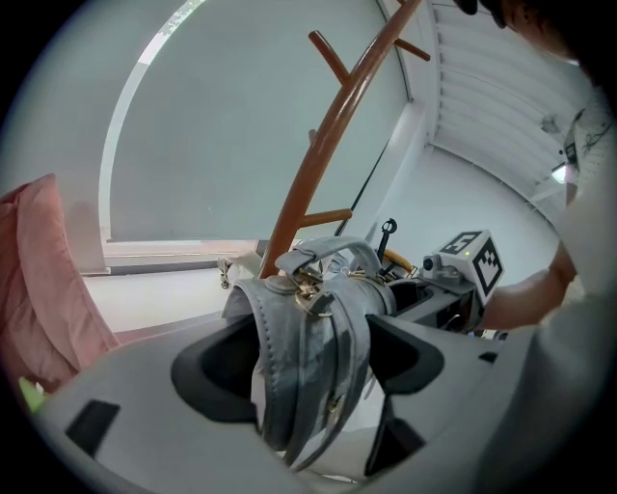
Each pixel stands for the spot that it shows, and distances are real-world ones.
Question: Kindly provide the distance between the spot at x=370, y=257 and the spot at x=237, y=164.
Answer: About 601 millimeters.

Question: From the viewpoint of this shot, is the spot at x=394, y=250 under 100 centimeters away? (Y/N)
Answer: N

